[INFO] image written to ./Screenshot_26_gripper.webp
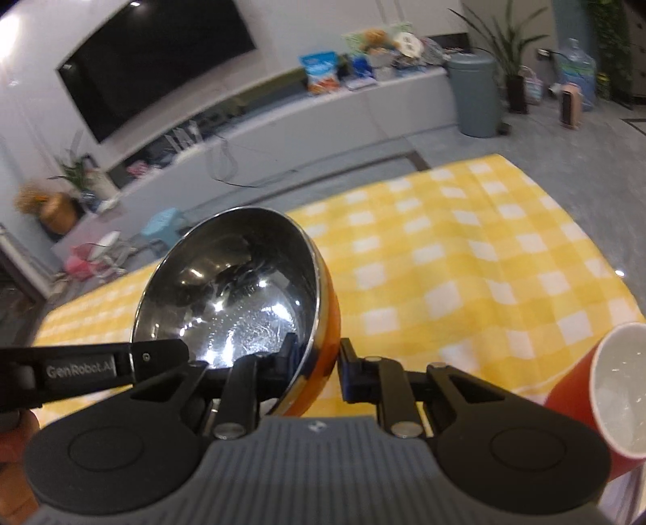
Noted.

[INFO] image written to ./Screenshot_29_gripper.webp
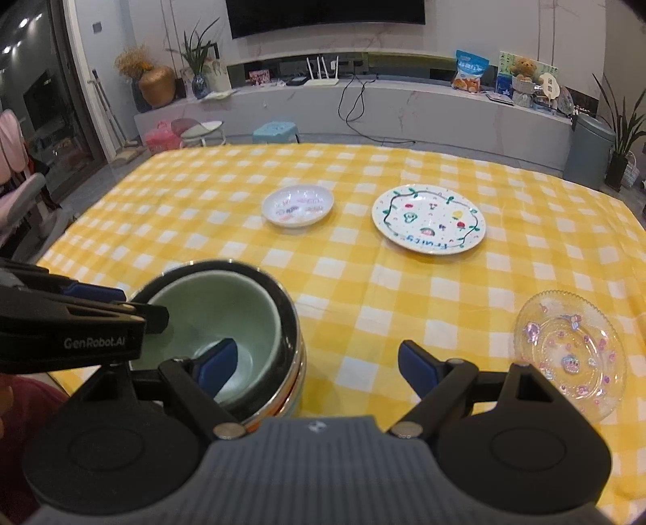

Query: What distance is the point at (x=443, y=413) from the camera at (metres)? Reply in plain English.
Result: 0.06 m or so.
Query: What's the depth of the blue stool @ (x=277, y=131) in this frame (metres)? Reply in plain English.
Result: Roughly 1.44 m.
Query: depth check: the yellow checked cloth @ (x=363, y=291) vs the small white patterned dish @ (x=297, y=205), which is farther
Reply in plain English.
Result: The small white patterned dish is further.
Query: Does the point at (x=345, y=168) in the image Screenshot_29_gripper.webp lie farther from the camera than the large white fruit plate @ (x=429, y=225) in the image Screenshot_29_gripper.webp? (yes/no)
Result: Yes.
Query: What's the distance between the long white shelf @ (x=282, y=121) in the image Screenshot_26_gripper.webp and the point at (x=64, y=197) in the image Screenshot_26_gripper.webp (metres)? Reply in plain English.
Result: Around 1.93 m.
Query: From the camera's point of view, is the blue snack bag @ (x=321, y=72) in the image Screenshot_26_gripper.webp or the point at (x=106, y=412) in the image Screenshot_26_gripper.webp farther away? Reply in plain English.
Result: It's the blue snack bag @ (x=321, y=72) in the image Screenshot_26_gripper.webp.
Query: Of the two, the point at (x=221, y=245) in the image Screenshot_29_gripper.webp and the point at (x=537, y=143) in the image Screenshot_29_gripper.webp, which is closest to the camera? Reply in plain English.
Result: Should be the point at (x=221, y=245) in the image Screenshot_29_gripper.webp.
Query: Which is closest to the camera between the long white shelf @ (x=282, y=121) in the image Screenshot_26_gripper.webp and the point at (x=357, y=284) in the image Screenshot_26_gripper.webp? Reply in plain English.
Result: The nearer one is the point at (x=357, y=284) in the image Screenshot_26_gripper.webp.
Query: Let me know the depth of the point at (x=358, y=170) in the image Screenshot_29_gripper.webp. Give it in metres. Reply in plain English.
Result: Roughly 0.49 m from the viewpoint.
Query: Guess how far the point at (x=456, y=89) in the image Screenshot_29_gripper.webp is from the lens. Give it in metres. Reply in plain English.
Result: About 1.38 m.
